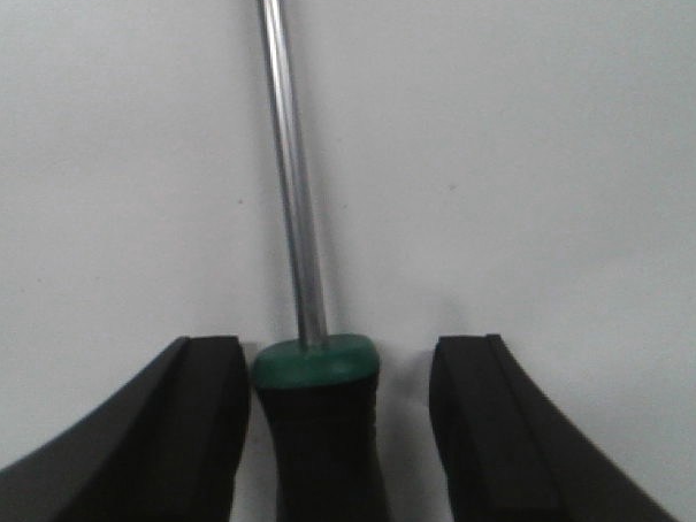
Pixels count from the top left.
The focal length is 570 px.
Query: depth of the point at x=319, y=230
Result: 5.0 inches
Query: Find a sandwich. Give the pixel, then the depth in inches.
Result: I can't tell, because I don't see any sandwich.
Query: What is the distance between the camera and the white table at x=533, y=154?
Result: 5.0 inches
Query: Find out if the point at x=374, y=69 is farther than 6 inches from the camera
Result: No
